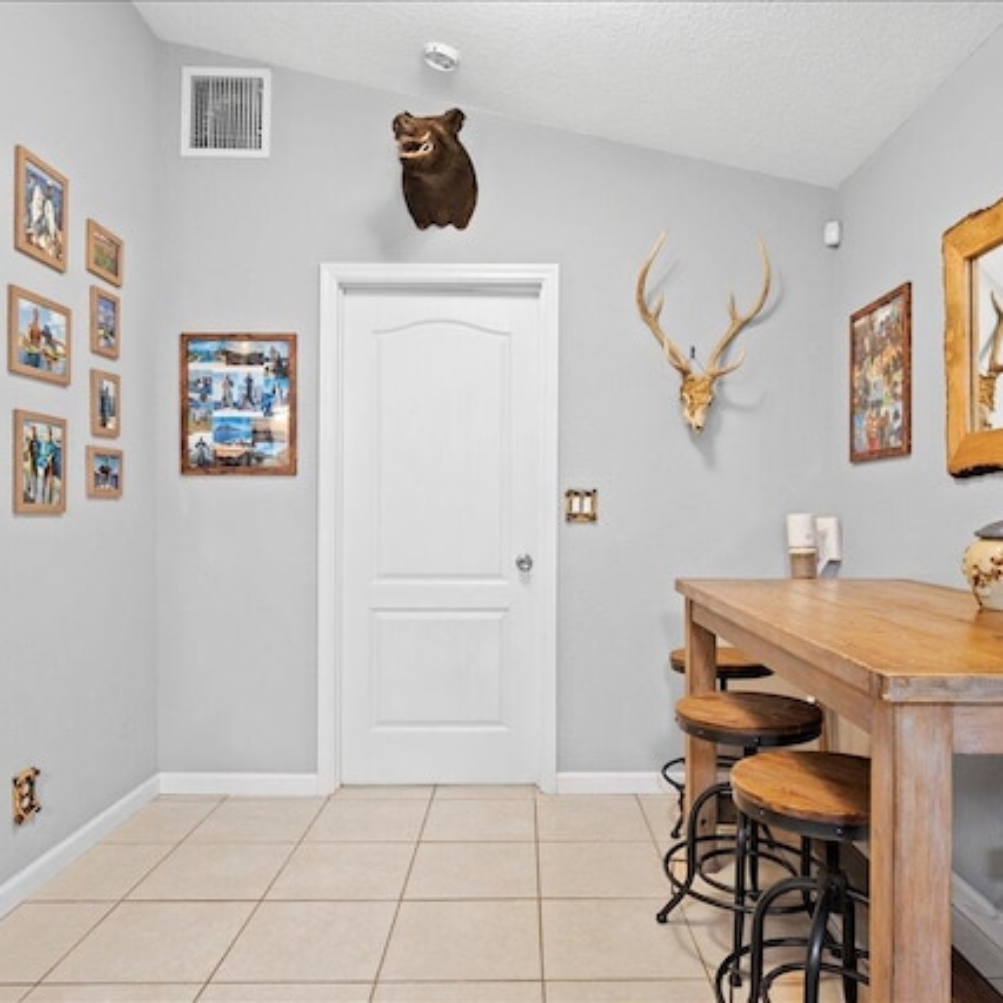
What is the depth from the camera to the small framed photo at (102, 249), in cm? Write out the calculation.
Edges: (86, 220), (121, 285)
True size across the line of sight ≈ 26.1 cm
Size in the image = √((121 − 86)² + (285 − 220)²) = 74 px
Focal length ≈ 820 px
Distance from the camera = focal length × true size ÷ size in the image = 820 × 26.1 ÷ 74 = 289.2 cm
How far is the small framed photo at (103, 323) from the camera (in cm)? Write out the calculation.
Edges: (105, 289), (105, 358)
True size across the line of sight ≈ 24.3 cm
Size in the image = 358 − 289 = 69 px
Distance from the camera = focal length × true size ÷ size in the image = 820 × 24.3 ÷ 69 = 288.8 cm
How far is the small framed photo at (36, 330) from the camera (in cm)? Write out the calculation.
Edges: (10, 286), (67, 385)
True size across the line of sight ≈ 35.2 cm
Size in the image = √((67 − 10)² + (385 − 286)²) = 114 px
Distance from the camera = focal length × true size ÷ size in the image = 820 × 35.2 ÷ 114 = 253.2 cm
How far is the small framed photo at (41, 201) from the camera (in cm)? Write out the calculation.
Edges: (16, 146), (63, 272)
True size across the line of sight ≈ 41.1 cm
Size in the image = √((63 − 16)² + (272 − 146)²) = 134 px
Distance from the camera = focal length × true size ÷ size in the image = 820 × 41.1 ÷ 134 = 251.5 cm
